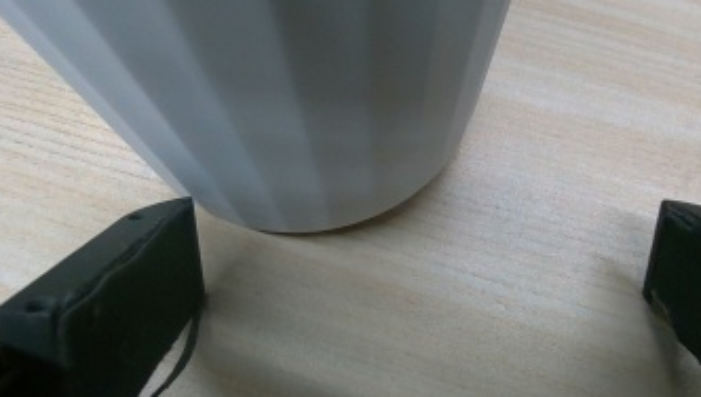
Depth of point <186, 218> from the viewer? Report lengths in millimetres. 82 millimetres
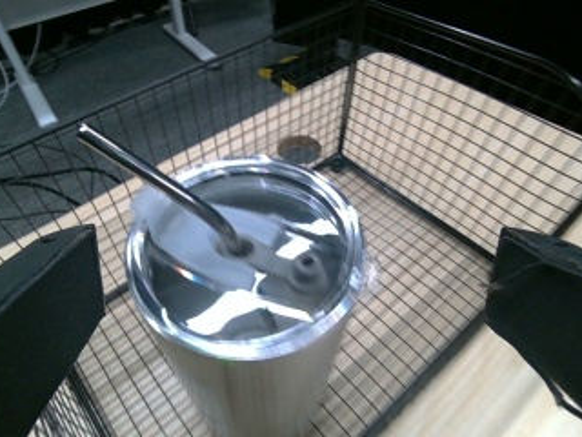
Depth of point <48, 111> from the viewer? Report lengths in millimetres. 1513 millimetres
